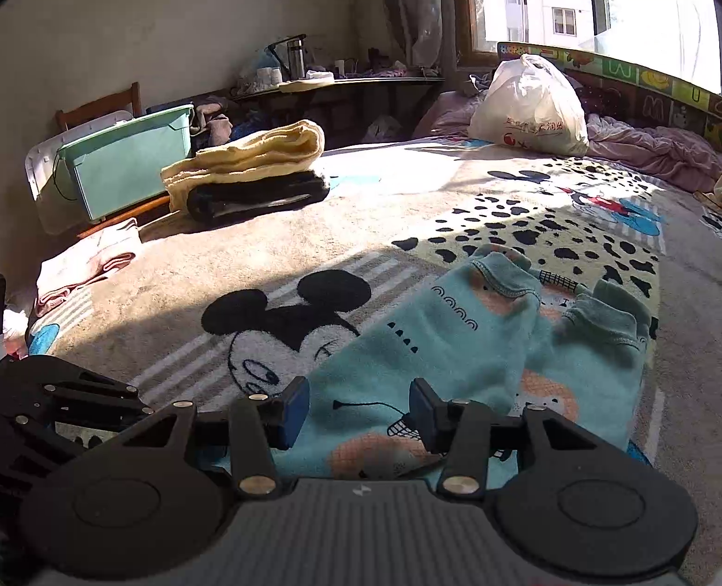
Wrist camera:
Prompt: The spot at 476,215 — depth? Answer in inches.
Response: about 18.1 in

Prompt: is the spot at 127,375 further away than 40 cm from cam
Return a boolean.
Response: false

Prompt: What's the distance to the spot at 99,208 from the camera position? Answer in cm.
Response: about 89.0 cm

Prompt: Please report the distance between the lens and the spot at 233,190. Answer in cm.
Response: about 48.5 cm

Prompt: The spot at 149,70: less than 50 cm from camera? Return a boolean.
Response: false

